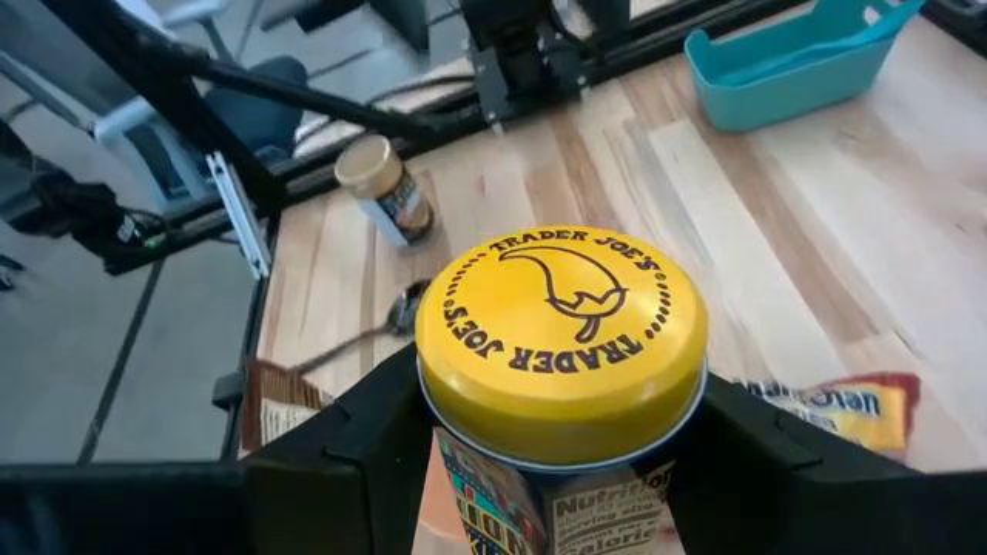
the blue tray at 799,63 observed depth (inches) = 16
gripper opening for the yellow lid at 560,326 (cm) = 4
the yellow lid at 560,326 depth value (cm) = 8
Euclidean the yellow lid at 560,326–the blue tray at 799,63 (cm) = 46
